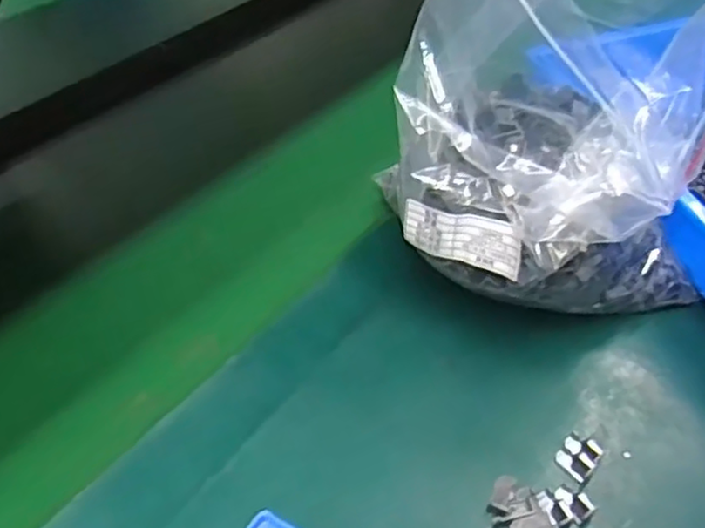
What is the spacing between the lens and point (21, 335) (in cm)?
47.2

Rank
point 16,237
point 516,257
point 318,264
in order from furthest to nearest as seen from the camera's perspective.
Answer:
point 16,237 > point 318,264 > point 516,257

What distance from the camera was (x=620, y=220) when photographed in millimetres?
358

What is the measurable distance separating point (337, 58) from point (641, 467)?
517 millimetres

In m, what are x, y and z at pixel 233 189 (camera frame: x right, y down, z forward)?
(-0.093, -0.061, 0.563)

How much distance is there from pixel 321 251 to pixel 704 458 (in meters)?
0.28

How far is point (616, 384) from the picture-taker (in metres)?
0.41

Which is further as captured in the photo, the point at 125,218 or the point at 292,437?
the point at 125,218

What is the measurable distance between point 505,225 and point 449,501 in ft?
0.49

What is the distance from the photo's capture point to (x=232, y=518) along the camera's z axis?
1.219ft

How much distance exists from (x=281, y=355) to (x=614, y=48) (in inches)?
10.98

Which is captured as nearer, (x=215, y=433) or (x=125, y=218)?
(x=215, y=433)

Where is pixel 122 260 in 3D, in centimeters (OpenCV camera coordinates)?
(-16.1, -0.4, 51.6)

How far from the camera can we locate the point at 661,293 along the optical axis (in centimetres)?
43.3

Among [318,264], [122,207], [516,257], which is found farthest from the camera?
[122,207]

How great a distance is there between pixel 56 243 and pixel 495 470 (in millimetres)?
407

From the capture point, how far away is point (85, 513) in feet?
1.23

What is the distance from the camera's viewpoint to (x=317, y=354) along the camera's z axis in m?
0.42

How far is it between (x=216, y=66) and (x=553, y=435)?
48.1cm

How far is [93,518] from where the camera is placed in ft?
1.23

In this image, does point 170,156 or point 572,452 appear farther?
point 170,156

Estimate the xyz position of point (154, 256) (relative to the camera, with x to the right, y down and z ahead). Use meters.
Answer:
(-0.139, -0.007, 0.516)

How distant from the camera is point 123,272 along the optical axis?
508 mm
